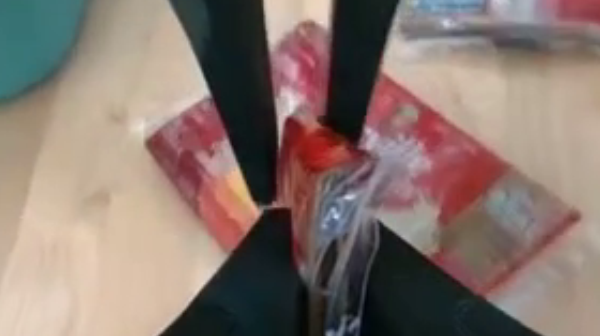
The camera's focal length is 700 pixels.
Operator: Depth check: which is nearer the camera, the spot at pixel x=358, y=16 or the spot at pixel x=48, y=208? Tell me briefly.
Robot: Closer: the spot at pixel x=358, y=16
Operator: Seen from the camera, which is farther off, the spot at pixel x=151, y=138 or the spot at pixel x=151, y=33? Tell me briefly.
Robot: That's the spot at pixel x=151, y=33.
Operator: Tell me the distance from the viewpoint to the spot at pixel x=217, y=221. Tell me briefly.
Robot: Somewhere near 29.8 centimeters.
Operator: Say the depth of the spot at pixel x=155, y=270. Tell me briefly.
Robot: Depth: 30.1 centimeters.
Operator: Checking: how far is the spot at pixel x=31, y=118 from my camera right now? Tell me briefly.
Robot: Around 37.4 centimeters.
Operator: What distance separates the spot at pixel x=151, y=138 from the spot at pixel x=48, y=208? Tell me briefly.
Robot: Roughly 6.1 centimeters.
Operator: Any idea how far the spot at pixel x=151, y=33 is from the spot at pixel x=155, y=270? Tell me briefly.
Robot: Estimated: 15.5 centimeters.
